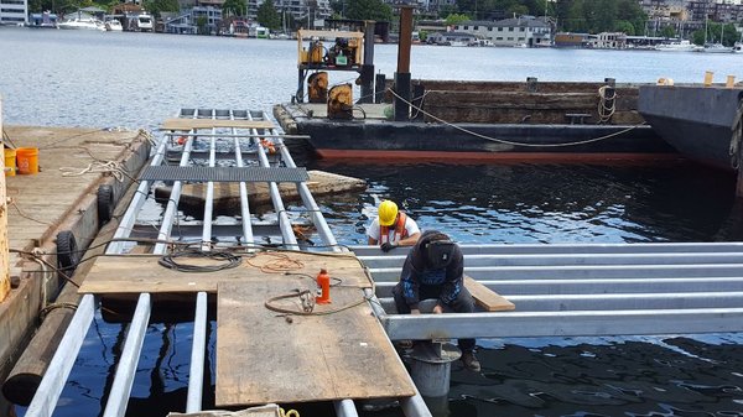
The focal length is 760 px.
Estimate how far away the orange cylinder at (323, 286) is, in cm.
686.3
